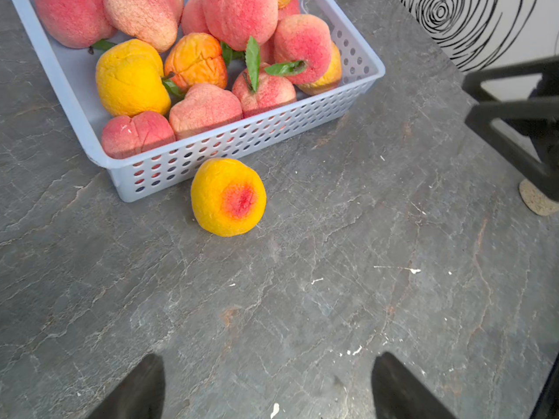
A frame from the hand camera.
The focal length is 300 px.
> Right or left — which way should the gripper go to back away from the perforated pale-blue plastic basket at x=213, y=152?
Right
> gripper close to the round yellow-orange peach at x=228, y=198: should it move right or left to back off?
Right
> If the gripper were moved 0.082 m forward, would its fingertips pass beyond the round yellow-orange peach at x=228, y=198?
No
